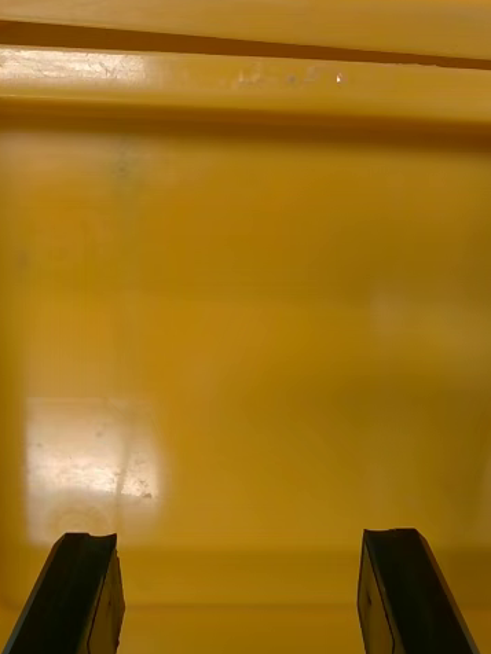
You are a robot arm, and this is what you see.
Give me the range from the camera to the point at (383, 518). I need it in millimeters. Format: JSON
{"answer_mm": 300}
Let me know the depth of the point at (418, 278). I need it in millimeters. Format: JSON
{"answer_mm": 250}
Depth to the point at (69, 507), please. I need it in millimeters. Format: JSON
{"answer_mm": 291}
